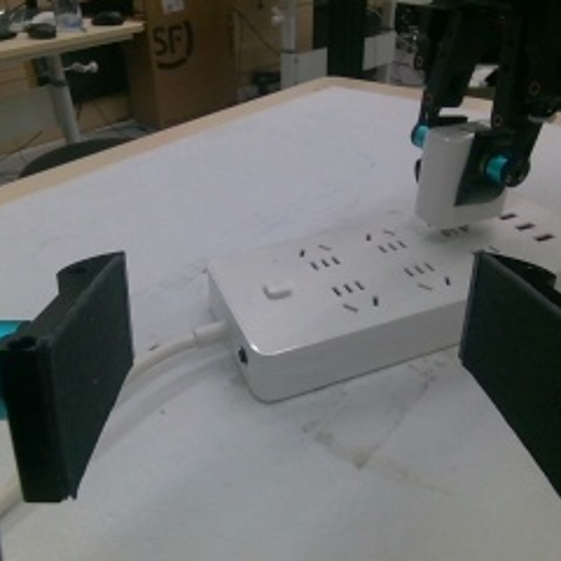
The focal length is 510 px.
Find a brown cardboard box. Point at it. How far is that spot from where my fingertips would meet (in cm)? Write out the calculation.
Where the fingertips would meet: pixel (296, 314), depth ≈ 11.4 cm
Brown cardboard box: pixel (181, 52), depth ≈ 256.5 cm
Ahead = object depth - fingertip depth = 256.5 - 11.4 = 245.1 cm
Right of the fingertips ≈ -37.3 cm
Down from the fingertips ≈ -116.4 cm
Distance = √(ahead² + right² + down²) = √(245.1² + (-37.3)² + (-116.4)²) = 273.9 cm
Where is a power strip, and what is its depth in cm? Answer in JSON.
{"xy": [340, 302], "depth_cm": 24.6}
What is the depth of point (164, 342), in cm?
27.3
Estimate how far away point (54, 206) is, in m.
0.418
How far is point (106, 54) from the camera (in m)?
2.584
